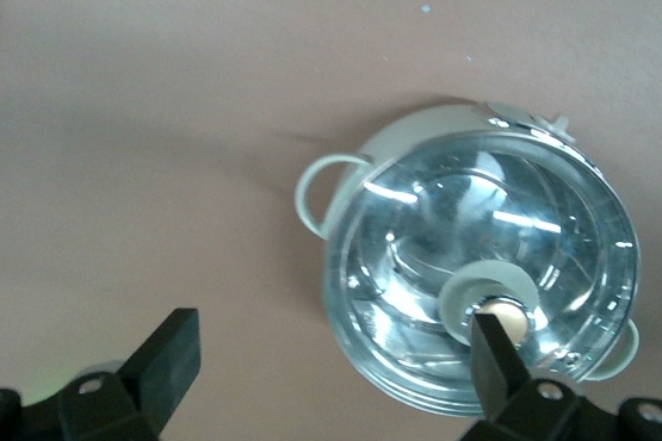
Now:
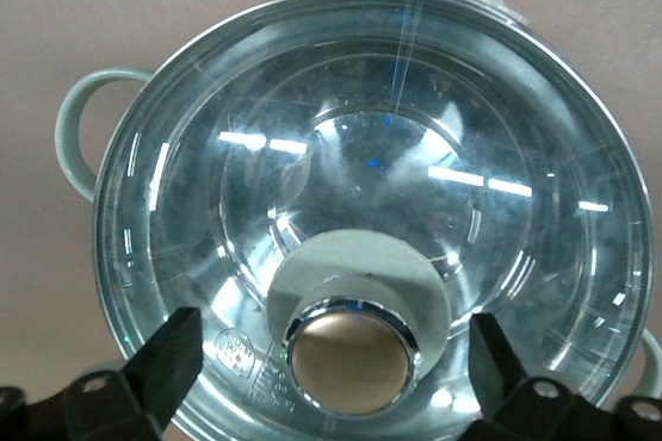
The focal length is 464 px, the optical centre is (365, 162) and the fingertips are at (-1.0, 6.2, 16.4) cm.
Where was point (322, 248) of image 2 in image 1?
[476, 270]
